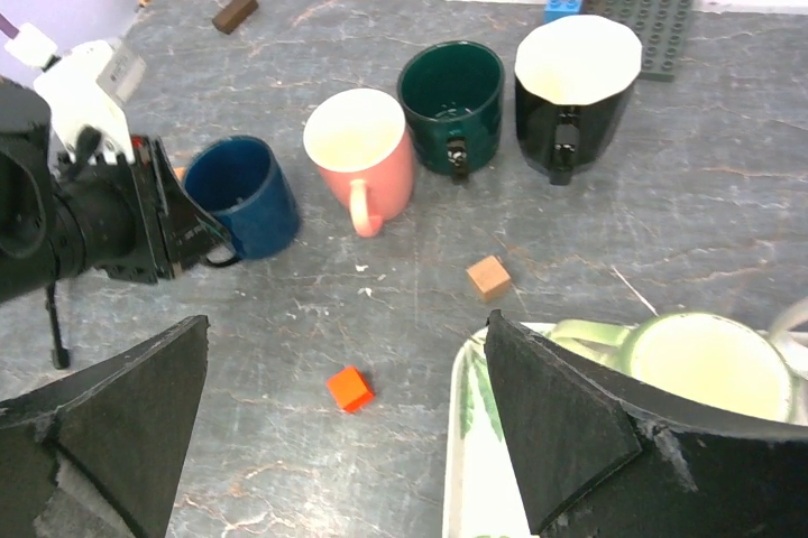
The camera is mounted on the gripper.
Question: In a NumPy image array indexed as img[row, col] with row 0 at the top, is the row index of the dark blue mug near (232, 182) smaller than that of the pale green mug near (698, 355)? Answer in JSON.
Answer: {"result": "yes"}

Question: Which statement about distance from the camera is false: the pale green mug near (698, 355) is nearer or the dark blue mug near (232, 182) is nearer? Answer in JSON.
Answer: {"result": "the dark blue mug is nearer"}

Question: Which direction, right or left, should a viewer glance to move from the dark blue mug near (232, 182) over to the pale green mug near (698, 355) in this picture? Answer in JSON.
Answer: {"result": "right"}

Question: Which way should the pale green mug near (698, 355) slide to reach the farther side edge of the photo, left or right? Answer in JSON.
Answer: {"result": "left"}

Question: In a NumPy image array indexed as img[row, col] with row 0 at the top, is the row index of the dark blue mug near (232, 182) smaller than that of the pale green mug near (698, 355)? Answer in JSON.
Answer: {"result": "yes"}

Question: If the camera's far clipping plane were pulled steadily inward, which of the pale green mug near (698, 355) or the dark blue mug near (232, 182) would get clipped first? Answer in JSON.
Answer: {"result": "the dark blue mug"}

